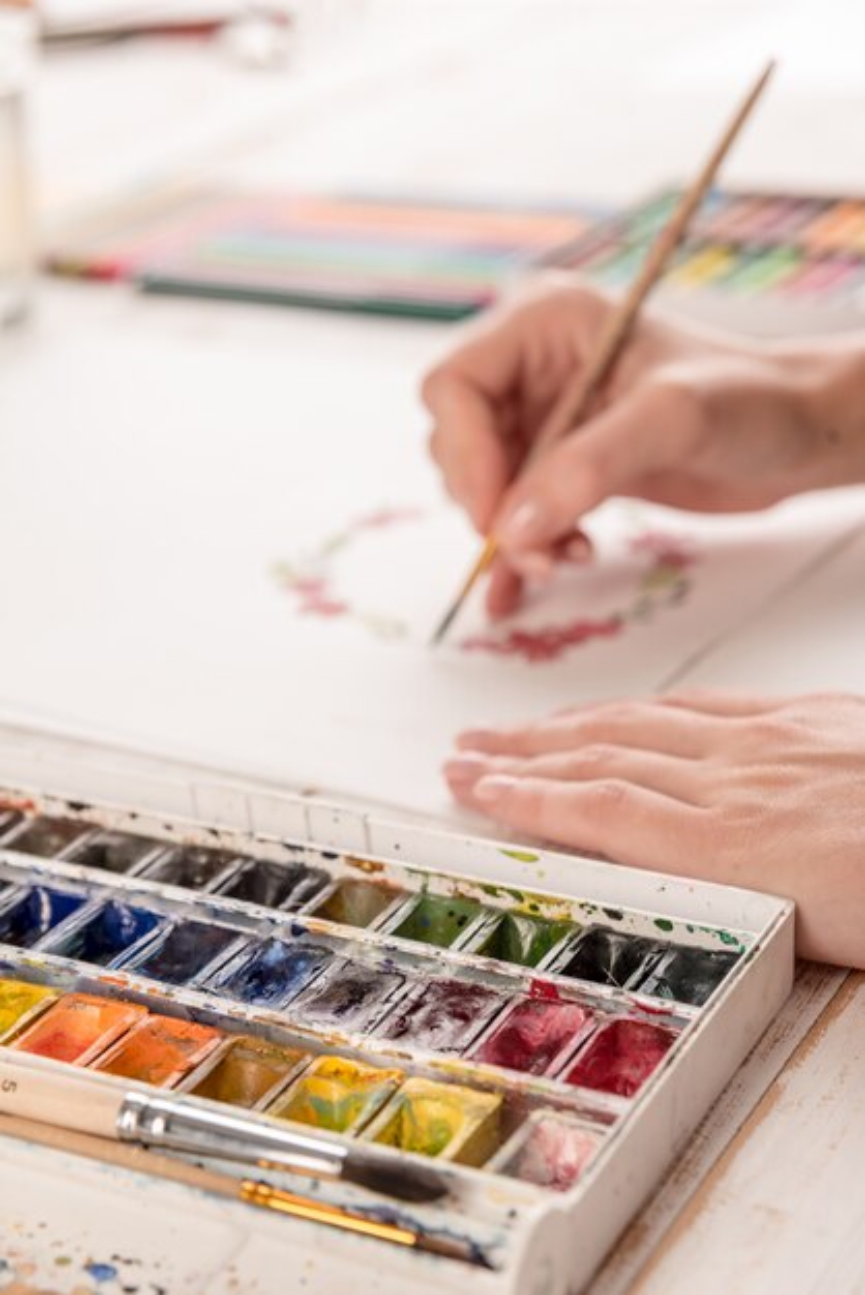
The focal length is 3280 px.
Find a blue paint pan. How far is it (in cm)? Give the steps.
Pixel: (106, 934)
Edges: (48, 952), (164, 919)
Apparent size = √((164 - 48)² + (952 - 919)²) = 121 px
Real size ≈ 2.4 cm
Depth = focal length × real size / apparent size = 3280 × 2.4 / 121 = 65.1 cm
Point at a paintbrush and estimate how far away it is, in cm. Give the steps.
Pixel: (617, 327)
Edges: (431, 642), (770, 63)
Apparent size = √((770 - 431)² + (642 - 63)²) = 671 px
Real size ≈ 17.0 cm
Depth = focal length × real size / apparent size = 3280 × 17.0 / 671 = 83.1 cm
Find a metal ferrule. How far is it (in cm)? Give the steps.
Pixel: (224, 1136)
Edges: (118, 1113), (342, 1161)
Apparent size = √((342 - 118)² + (1161 - 1113)²) = 229 px
Real size ≈ 4.0 cm
Depth = focal length × real size / apparent size = 3280 × 4.0 / 229 = 57.3 cm
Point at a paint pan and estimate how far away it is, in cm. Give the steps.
Pixel: (79, 1029)
Edges: (13, 1047), (145, 1008)
Apparent size = √((145 - 13)² + (1047 - 1008)²) = 138 px
Real size ≈ 2.6 cm
Depth = focal length × real size / apparent size = 3280 × 2.6 / 138 = 61.8 cm
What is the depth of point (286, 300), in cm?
105.5
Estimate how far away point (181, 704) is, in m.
0.76
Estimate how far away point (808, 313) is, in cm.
96.8
